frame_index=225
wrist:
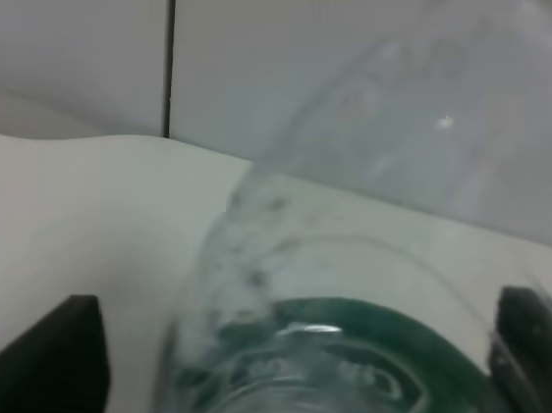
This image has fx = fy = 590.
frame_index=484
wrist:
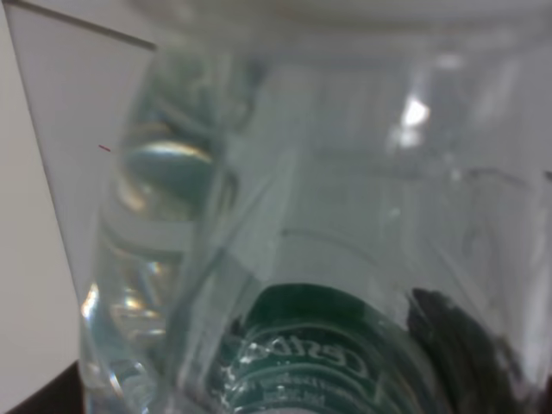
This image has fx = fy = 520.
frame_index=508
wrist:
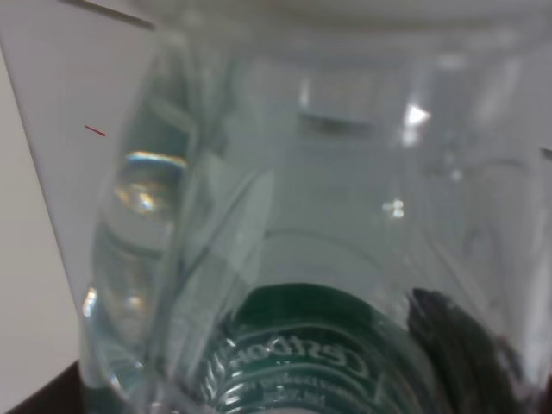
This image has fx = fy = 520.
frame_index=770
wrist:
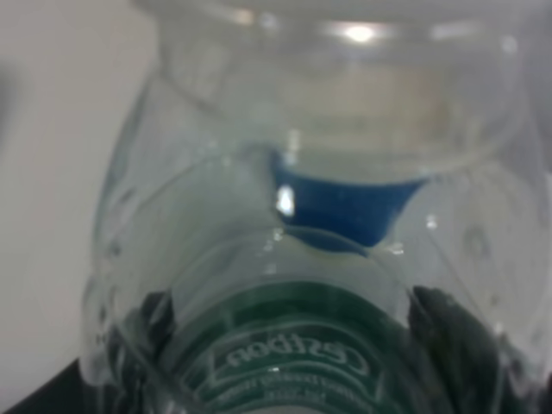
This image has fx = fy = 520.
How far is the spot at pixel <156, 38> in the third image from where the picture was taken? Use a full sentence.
The estimated depth of the spot at pixel <156, 38> in the third image from the camera is 0.251 m.
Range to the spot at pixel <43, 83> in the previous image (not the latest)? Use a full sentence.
The spot at pixel <43, 83> in the previous image (not the latest) has a depth from the camera of 0.281 m.
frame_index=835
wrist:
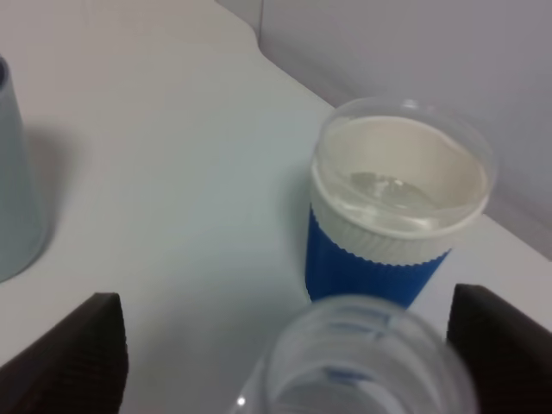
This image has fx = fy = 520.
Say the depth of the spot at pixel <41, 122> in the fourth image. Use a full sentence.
The depth of the spot at pixel <41, 122> in the fourth image is 0.305 m.
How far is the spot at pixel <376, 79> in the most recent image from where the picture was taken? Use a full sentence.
The range from the camera to the spot at pixel <376, 79> in the most recent image is 0.420 m.
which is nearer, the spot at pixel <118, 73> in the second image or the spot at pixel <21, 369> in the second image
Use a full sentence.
Looking at the spot at pixel <118, 73> in the second image and the spot at pixel <21, 369> in the second image, what sits nearer the lens is the spot at pixel <118, 73> in the second image.
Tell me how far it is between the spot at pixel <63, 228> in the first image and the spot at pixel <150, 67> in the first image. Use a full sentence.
In the real scene, the spot at pixel <63, 228> in the first image and the spot at pixel <150, 67> in the first image are separated by 0.079 m, point to point.
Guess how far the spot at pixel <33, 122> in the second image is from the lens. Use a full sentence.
The camera's distance to the spot at pixel <33, 122> in the second image comes out to 0.290 m.
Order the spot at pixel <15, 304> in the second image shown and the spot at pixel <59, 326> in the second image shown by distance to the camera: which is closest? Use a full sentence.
Comparing how far the spot at pixel <15, 304> in the second image shown and the spot at pixel <59, 326> in the second image shown are from the camera, the nearer is the spot at pixel <15, 304> in the second image shown.
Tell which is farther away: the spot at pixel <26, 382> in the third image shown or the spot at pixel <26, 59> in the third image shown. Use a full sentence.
Of the spot at pixel <26, 382> in the third image shown and the spot at pixel <26, 59> in the third image shown, the one with the larger depth is the spot at pixel <26, 382> in the third image shown.
